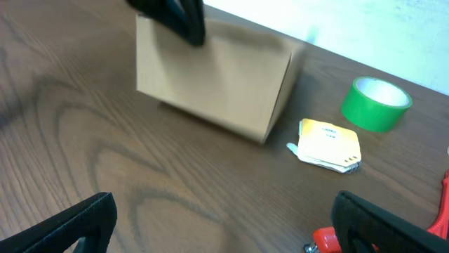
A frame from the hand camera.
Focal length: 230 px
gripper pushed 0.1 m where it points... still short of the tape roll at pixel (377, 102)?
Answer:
Yes.
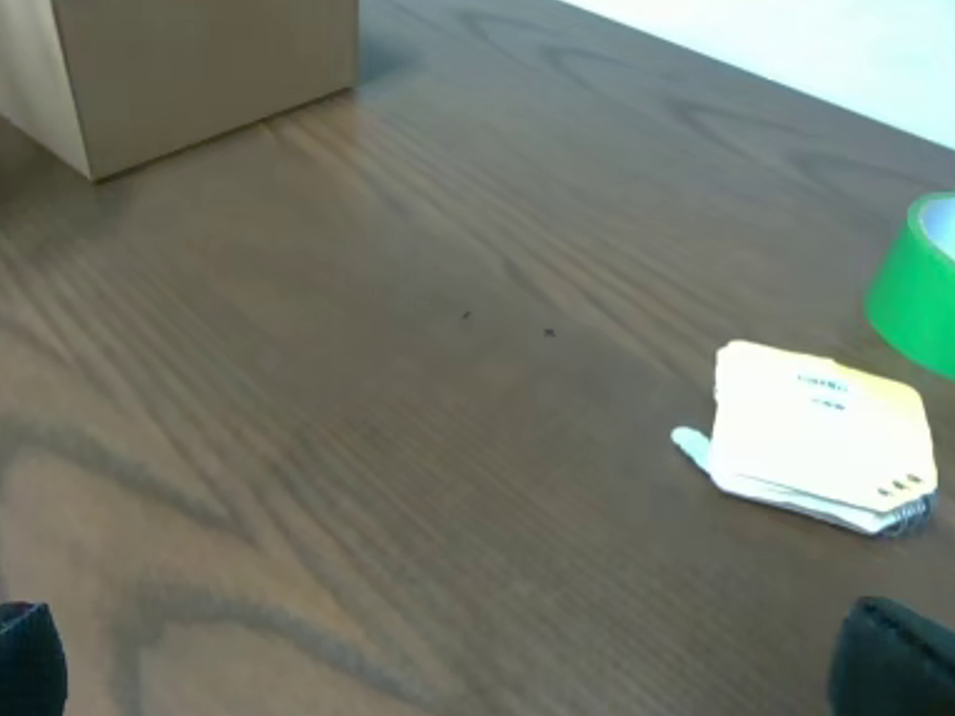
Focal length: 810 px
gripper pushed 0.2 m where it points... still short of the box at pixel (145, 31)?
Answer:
Yes.
